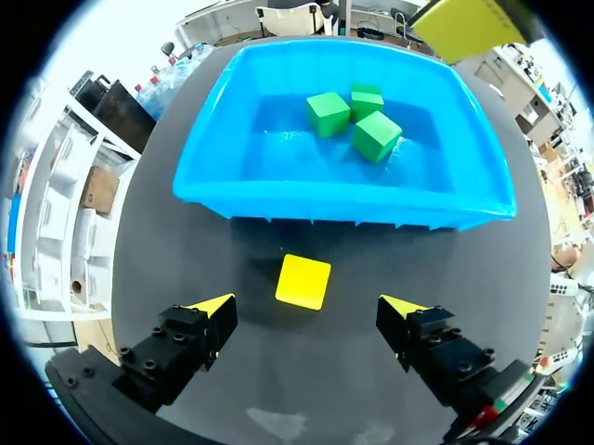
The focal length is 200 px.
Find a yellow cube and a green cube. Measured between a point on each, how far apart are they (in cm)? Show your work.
Yellow cube: at (303, 275), depth ≈ 12.1 cm
Green cube: at (329, 111), depth ≈ 14.2 cm
Gap in the image plane ≈ 12.9 cm
Depth gap = 14.2 - 12.1 = 2.1 cm
Total distance = sqrt(gap in the image plane^2 + depth gap^2) = sqrt(12.9^2 + 2.1^2) = 13.1 cm
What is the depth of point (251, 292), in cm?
15.1
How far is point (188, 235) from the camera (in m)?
0.17
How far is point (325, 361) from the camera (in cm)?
13.3
